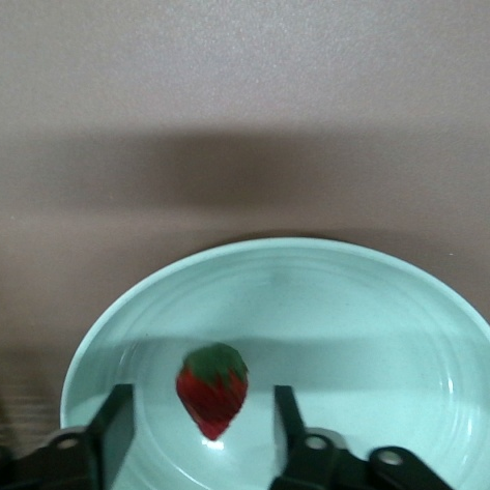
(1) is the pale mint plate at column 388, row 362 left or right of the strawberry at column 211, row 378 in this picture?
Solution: Right.
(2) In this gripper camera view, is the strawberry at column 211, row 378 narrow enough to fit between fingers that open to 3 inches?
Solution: Yes.
